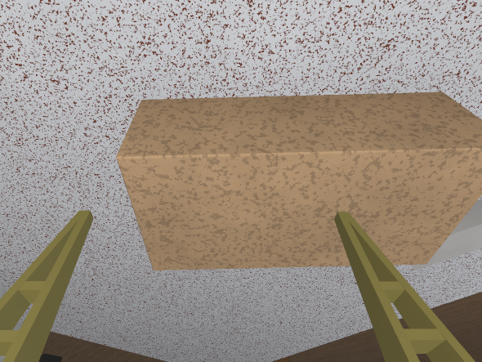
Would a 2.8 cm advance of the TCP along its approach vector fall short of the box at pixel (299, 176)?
Yes.

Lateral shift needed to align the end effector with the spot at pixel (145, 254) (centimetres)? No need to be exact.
8 left

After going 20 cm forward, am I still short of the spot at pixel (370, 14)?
No.

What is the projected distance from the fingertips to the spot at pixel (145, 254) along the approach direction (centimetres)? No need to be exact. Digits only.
10

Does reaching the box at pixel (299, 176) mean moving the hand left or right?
right

